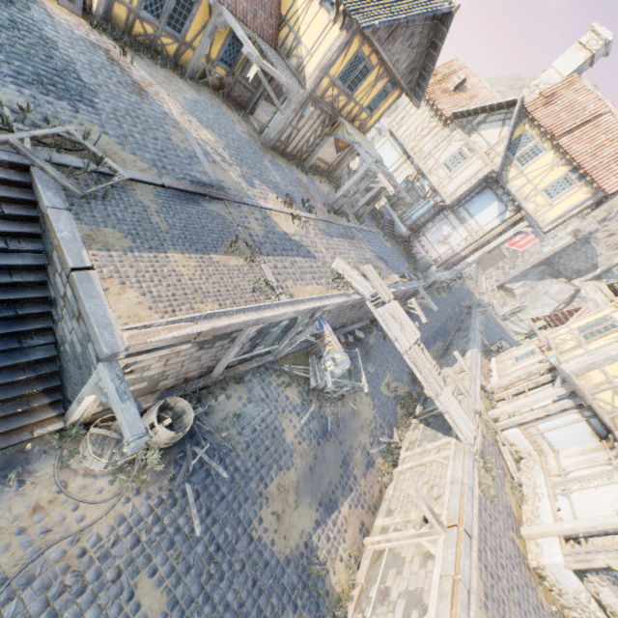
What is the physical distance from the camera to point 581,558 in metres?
9.62

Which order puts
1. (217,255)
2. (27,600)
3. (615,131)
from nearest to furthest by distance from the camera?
(27,600) < (217,255) < (615,131)

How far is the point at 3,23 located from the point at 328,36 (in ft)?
34.0

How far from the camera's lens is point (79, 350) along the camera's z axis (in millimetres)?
5703

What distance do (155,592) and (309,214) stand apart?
1285 cm

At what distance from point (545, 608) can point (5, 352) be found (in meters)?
15.9

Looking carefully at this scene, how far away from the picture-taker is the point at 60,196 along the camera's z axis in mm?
5949

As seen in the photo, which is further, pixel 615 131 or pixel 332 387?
pixel 615 131

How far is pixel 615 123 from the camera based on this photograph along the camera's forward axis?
17000mm

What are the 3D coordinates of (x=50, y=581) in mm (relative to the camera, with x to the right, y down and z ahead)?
(-4552, 4807, 5445)

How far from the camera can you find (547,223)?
58.1 feet

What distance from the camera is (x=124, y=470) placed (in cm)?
699

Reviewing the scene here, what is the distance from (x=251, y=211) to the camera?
1056 cm

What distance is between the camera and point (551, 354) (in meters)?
12.5

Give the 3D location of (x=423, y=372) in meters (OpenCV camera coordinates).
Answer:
(4.54, 2.51, 12.27)

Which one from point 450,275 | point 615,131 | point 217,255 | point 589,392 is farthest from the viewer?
point 450,275

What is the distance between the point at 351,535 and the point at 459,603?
3.84 meters

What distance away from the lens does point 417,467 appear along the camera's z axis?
12.6m

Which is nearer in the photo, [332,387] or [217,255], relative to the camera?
[217,255]

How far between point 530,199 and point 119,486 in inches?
902

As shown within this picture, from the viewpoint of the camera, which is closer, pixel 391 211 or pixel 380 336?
pixel 380 336

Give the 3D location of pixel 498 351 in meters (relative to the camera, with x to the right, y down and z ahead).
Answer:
(13.91, 3.08, 22.66)

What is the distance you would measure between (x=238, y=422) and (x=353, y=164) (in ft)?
76.2
